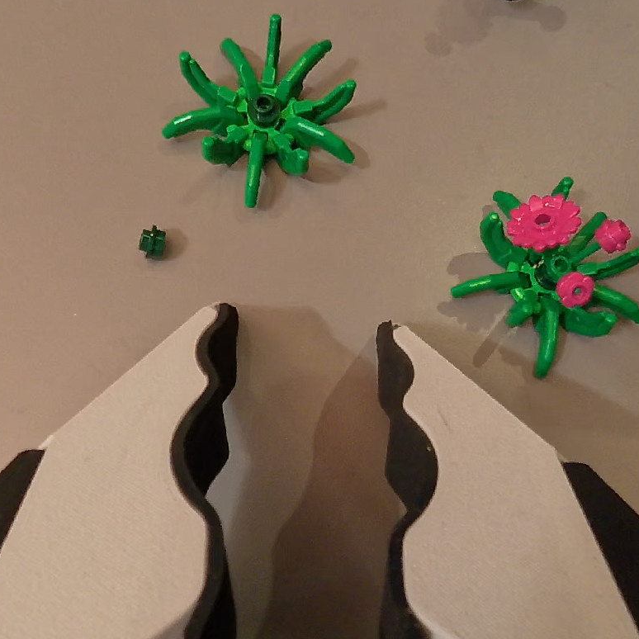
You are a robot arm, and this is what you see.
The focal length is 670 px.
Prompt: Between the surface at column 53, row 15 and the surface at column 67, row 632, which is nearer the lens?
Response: The surface at column 67, row 632

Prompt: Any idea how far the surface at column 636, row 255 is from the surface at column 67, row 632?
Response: 14.3 cm

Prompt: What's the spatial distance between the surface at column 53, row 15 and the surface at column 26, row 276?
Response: 6.9 cm

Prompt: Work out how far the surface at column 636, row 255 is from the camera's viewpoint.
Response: 15.7 cm

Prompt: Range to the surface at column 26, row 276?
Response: 15.2 cm

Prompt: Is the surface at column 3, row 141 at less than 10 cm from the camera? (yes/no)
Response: No

